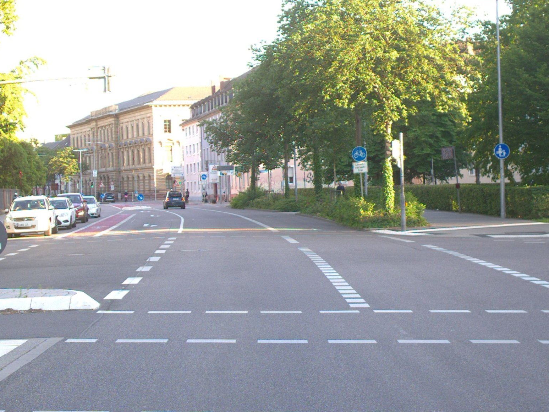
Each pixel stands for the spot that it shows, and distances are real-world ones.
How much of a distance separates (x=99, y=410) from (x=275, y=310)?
726cm

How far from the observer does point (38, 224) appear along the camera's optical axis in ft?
159

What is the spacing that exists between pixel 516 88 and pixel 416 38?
7.09 metres

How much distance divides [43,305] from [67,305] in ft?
1.07

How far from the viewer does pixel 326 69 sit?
45370mm

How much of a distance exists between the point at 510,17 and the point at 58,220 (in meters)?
19.6

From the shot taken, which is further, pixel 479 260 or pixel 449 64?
pixel 449 64

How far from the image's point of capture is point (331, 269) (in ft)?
73.6

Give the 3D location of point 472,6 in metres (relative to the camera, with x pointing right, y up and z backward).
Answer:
(6.69, 6.71, -41.16)

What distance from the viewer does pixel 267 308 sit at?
15731mm

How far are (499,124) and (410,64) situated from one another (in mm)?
11115

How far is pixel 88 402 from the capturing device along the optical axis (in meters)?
8.69

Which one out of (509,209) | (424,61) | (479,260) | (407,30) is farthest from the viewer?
(509,209)

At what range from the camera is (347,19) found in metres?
41.1

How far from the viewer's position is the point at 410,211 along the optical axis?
44.1 m

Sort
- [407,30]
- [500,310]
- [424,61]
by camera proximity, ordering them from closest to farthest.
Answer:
[500,310], [424,61], [407,30]

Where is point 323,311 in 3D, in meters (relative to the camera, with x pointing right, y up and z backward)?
(0.63, -1.33, -15.48)

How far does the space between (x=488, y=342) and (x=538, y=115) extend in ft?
130

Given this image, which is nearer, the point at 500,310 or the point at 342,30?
the point at 500,310

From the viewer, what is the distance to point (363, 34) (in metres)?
43.9

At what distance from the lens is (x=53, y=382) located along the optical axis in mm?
9521

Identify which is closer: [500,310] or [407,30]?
[500,310]

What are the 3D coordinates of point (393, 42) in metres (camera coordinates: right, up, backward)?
(4.09, 5.63, -42.05)
